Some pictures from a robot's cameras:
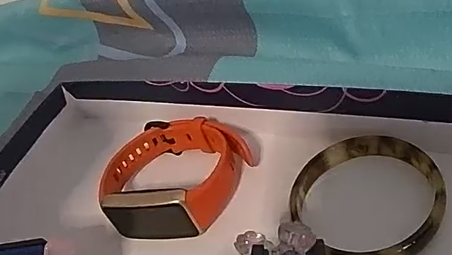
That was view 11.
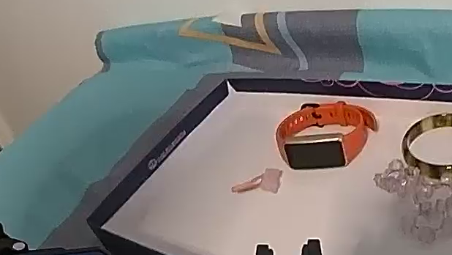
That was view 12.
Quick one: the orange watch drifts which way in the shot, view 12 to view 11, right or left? left
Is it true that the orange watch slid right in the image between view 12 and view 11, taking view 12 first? no
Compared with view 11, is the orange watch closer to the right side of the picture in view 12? yes
